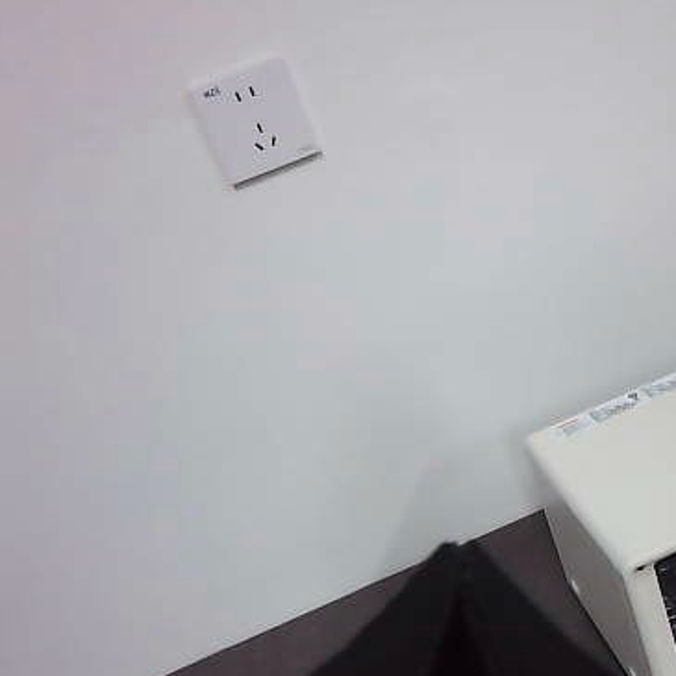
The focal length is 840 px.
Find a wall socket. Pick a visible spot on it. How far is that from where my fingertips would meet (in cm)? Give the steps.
Where the fingertips would meet: at (465, 603), depth ≈ 12.3 cm
Wall socket: at (254, 121), depth ≈ 74.3 cm
Forward = object depth − fingertip depth = 74.3 − 12.3 = 62.0 cm
Right of the fingertips ≈ -18.1 cm
Down from the fingertips ≈ -27.7 cm
Total distance = √(forward² + right² + down²) = √(62.0² + (-18.1)² + (-27.7)²) = 70.3 cm
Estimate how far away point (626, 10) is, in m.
0.786
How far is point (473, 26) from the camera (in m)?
0.757
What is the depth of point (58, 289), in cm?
75.8
